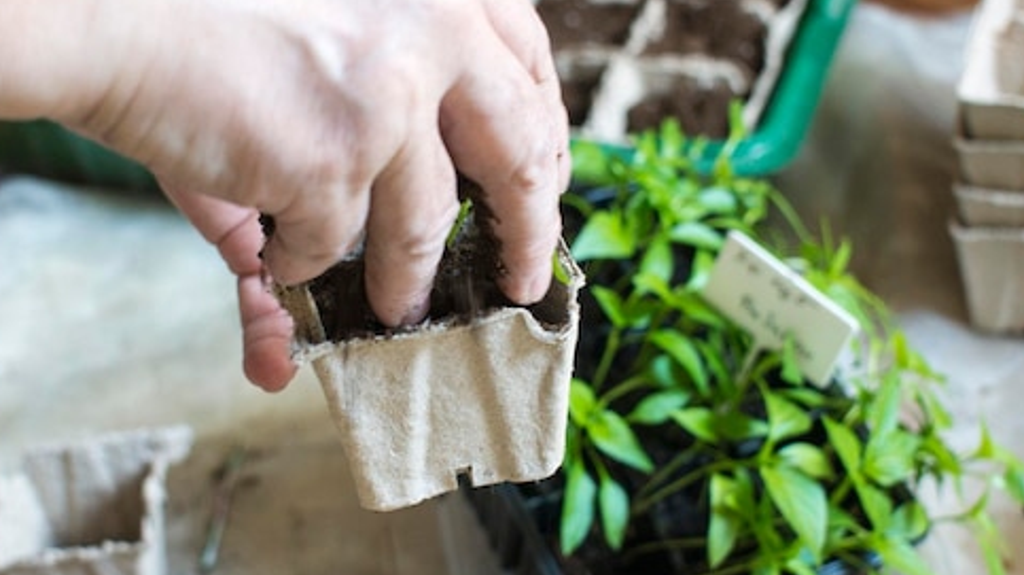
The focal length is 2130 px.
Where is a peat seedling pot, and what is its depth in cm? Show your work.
Position in the image: (442, 374)
Edge pixels: (297, 361), (571, 372)
Apparent size = √((571 − 297)² + (372 − 361)²) = 274 px
Actual size ≈ 5.4 cm
Depth = focal length × actual size / apparent size = 2130 × 5.4 / 274 = 42.0 cm
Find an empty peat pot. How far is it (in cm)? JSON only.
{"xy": [85, 539], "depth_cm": 62.0}
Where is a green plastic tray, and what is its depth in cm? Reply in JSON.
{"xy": [808, 28], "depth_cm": 73.3}
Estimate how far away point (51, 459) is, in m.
0.610
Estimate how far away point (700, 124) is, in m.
0.698
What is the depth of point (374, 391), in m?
0.414
